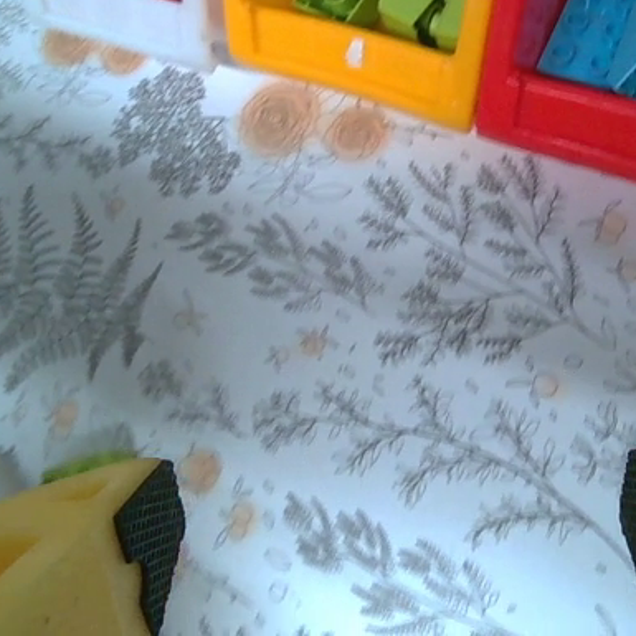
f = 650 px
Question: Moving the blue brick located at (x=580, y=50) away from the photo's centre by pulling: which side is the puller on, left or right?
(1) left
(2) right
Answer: 2

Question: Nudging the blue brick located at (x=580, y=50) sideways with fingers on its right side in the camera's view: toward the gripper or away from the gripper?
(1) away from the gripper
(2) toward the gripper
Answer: 2

